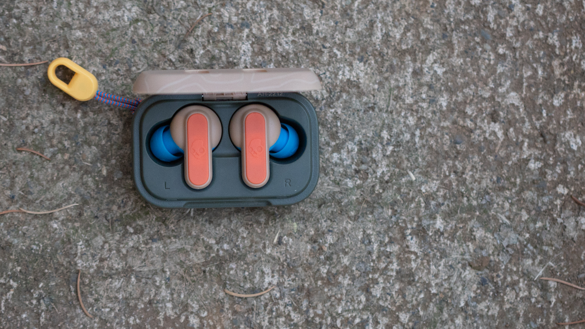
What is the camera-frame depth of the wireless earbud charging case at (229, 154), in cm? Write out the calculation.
Edge pixels: (132, 138), (318, 138)
True size parallel to the image plane ≈ 6.2 cm
Size in the image = 318 - 132 = 186 px
Focal length ≈ 1200 px
Depth = focal length × true size / size in the image = 1200 × 6.2 / 186 = 40.0 cm
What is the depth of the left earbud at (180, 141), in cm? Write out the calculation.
Edge pixels: (154, 132), (211, 181)
True size parallel to the image plane ≈ 2.5 cm
Size in the image = √((211 - 154)² + (181 - 132)²) = 75 px
Depth = focal length × true size / size in the image = 1200 × 2.5 / 75 = 40.0 cm
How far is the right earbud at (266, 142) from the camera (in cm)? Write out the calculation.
Edge pixels: (293, 128), (244, 182)
True size parallel to the image plane ≈ 2.4 cm
Size in the image = √((293 - 244)² + (182 - 128)²) = 73 px
Depth = focal length × true size / size in the image = 1200 × 2.4 / 73 = 39.5 cm
